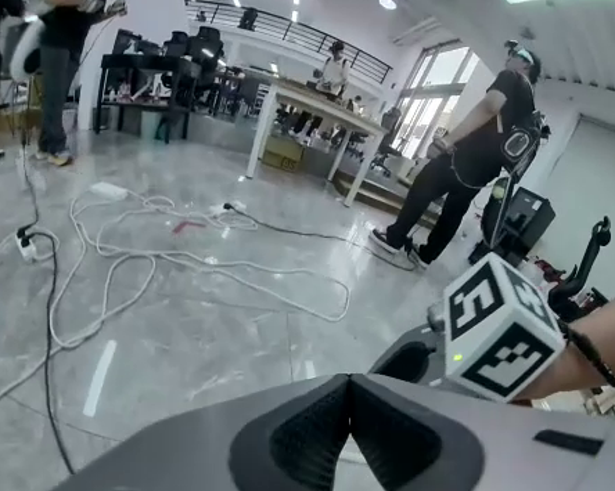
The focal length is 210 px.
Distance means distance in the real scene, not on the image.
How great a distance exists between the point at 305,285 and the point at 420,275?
2.906 ft

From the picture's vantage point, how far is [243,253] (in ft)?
2.873

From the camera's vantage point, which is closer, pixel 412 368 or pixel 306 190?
pixel 412 368

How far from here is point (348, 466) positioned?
311mm

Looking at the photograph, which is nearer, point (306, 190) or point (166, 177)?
point (166, 177)

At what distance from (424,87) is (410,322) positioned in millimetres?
6633

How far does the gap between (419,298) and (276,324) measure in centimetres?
81.6

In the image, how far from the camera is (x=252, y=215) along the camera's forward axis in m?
1.199

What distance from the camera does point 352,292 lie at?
0.878 meters

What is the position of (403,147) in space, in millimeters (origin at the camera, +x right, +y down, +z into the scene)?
(2543, -2802, 5200)

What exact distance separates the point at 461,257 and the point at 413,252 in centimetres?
123.5

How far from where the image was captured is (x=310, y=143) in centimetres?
275.5

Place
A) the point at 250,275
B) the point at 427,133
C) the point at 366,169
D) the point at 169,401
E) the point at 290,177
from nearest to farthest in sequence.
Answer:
1. the point at 169,401
2. the point at 250,275
3. the point at 366,169
4. the point at 290,177
5. the point at 427,133

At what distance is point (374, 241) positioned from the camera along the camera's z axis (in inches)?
58.60

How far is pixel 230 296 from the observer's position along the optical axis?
663mm

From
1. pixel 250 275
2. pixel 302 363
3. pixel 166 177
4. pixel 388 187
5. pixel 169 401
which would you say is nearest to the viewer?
pixel 169 401

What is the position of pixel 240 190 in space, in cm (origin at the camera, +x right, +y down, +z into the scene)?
(-46.8, -38.6, 145.9)

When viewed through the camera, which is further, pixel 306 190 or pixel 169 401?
pixel 306 190

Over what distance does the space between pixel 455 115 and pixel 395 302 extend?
440.5 centimetres

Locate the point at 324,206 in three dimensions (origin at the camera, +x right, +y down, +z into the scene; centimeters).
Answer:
(13.9, -32.5, 174.2)

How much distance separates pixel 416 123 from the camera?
4853mm

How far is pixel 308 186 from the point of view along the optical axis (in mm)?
2145

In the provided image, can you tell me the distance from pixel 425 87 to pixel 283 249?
21.354 ft
